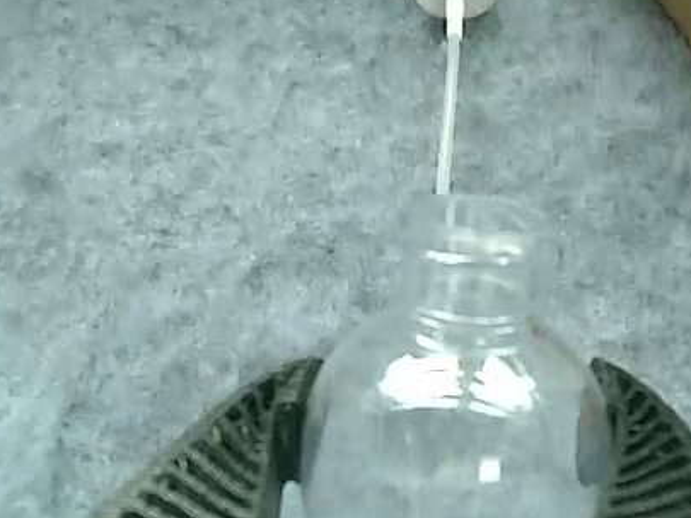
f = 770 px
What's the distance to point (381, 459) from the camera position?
11.2 centimeters
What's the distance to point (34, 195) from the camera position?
23.3 centimeters
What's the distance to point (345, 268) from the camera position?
20.0 centimeters
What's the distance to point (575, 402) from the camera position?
10.9 centimeters
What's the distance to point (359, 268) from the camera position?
19.9 centimeters
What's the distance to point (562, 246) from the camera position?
18.8 centimeters
